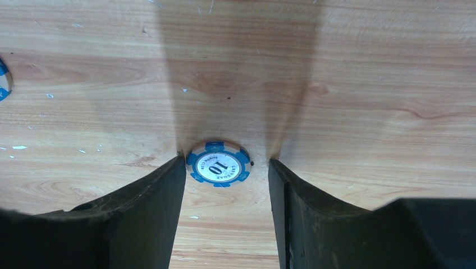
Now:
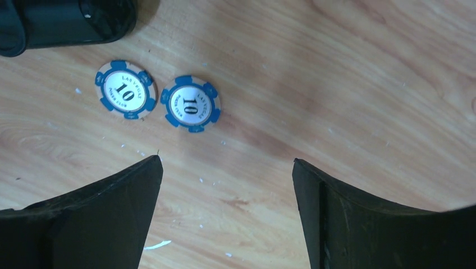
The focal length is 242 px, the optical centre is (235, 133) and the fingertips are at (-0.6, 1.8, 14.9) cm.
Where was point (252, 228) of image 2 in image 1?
[190, 183]
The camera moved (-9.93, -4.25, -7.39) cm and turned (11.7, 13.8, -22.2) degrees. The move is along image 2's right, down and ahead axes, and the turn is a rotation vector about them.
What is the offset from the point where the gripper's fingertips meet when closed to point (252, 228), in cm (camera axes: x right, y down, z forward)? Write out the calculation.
Same point in image 1: (190, 183)
Lens distortion: small
Corrected for the turn = (190, 183) rotated by (-11.7, -13.8, 22.2) degrees = (93, 207)
Parallax in x = 93 - 252 = -159 px
Pixels from centre = 93 - 235 = -142 px
Depth = (focal length × move right - pixels from centre × move ahead) / parallax = (242 × (-9.93) - (-142) × (-7.39)) / (-159) = (-2403.06 - 1049.38) / (-159) = -3452.44 / (-159) = 21.7 cm
Right of the camera = (x - centre x) × depth / focal length = (252 - 235) × 21.7 / 242 = 1.5 cm
Down from the camera = (y - centre y) × depth / focal length = (228 - 133) × 21.7 / 242 = 8.5 cm
Offset = (right, down, depth) - fingertips = (1.5, 8.5, 21.7) - (-0.6, 1.8, 14.9) = (2.1, 6.7, 6.8) cm
Between the fingers? no
